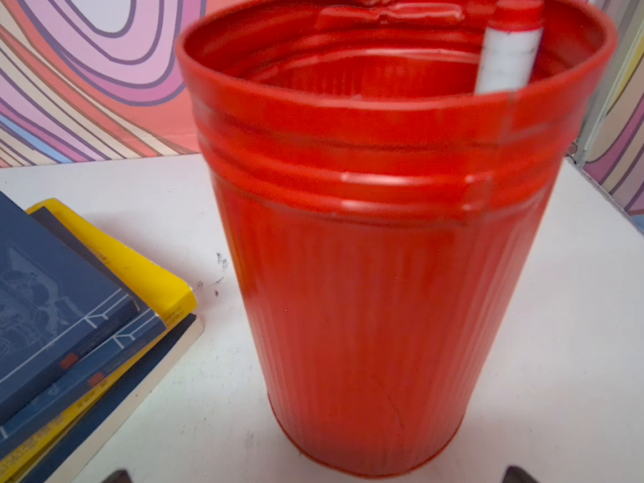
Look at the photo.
Q1. Identify the one closer to the camera: the point at (486, 75) or the point at (632, 54).
A1. the point at (486, 75)

Q2. whether the point at (68, 414) is farther from the viewer than the point at (283, 6)
A2. yep

Q3. How much farther away does the point at (105, 414) sit than the point at (1, 378)? I need it in cm.
A3. 2.7 cm

